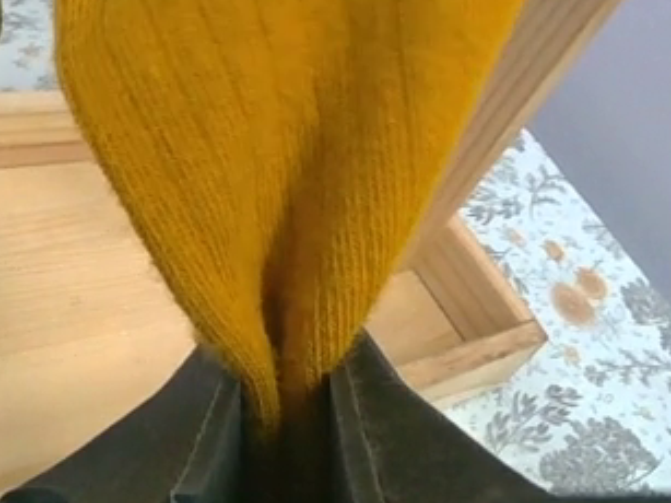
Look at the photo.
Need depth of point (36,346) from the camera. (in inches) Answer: Estimated at 19 inches.
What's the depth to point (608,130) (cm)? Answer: The camera is 88 centimeters from point (608,130).
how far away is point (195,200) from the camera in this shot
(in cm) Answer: Point (195,200) sits about 12 centimeters away.
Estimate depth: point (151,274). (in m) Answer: 0.54 meters from the camera.
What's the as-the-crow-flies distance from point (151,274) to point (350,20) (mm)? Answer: 437 millimeters or so.
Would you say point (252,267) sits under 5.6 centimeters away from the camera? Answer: Nope.
